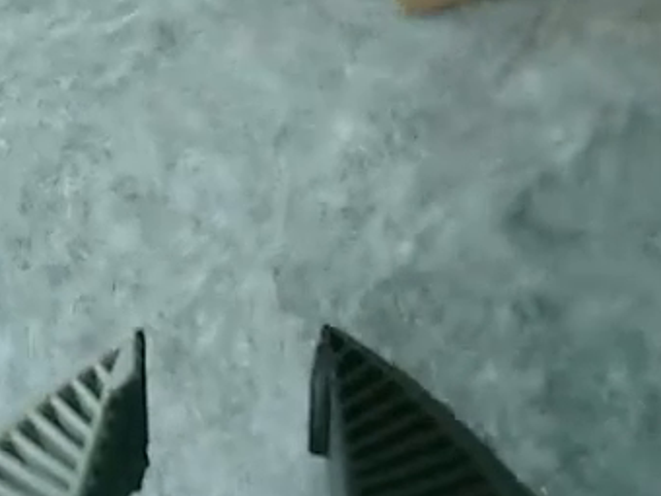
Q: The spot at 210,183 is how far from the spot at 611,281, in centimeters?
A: approximately 9 centimeters
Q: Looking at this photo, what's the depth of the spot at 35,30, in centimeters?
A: approximately 22 centimeters
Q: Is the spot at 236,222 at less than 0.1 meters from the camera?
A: no
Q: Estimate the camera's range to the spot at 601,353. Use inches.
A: approximately 6 inches
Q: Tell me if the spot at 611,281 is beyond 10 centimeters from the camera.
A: yes
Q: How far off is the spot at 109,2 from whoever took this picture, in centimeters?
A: approximately 22 centimeters
